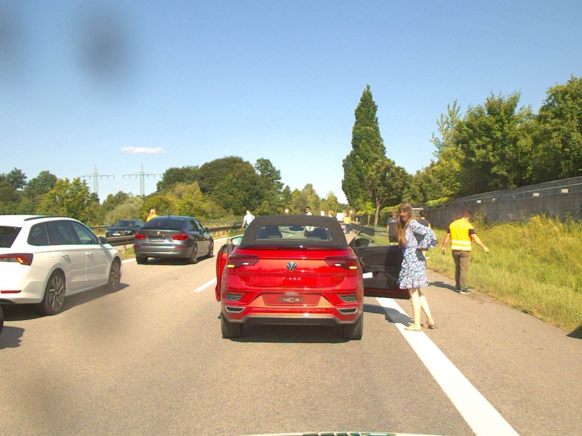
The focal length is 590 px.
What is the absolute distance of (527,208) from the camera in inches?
917

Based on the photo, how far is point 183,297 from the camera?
1135 centimetres

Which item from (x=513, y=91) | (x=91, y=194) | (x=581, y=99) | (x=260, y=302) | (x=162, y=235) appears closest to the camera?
(x=260, y=302)

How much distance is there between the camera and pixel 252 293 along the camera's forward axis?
6.77m

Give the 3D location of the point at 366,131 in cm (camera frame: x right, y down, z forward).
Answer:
(820, -900, 6355)

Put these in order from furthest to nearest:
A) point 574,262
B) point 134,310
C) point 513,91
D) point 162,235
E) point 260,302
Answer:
point 513,91
point 162,235
point 574,262
point 134,310
point 260,302

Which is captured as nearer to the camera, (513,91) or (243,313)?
(243,313)

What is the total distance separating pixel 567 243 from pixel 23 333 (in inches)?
535

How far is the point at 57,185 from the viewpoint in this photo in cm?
7128

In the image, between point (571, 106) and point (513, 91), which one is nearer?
point (571, 106)

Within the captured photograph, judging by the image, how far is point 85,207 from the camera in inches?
2896

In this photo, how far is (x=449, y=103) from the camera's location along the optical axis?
141 ft

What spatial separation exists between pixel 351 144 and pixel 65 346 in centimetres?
5915

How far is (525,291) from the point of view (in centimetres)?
1135

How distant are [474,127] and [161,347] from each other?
25372 millimetres

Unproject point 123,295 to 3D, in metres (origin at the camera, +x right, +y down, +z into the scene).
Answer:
(-3.16, 1.41, 11.27)

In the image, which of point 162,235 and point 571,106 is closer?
point 162,235

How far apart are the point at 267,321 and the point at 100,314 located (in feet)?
11.6

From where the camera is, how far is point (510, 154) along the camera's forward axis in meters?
28.1

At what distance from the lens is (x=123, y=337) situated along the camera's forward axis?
7.47 m

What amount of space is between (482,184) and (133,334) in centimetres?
2842

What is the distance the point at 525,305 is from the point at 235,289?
581cm

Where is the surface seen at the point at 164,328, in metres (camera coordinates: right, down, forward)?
(-1.71, 1.43, 8.06)
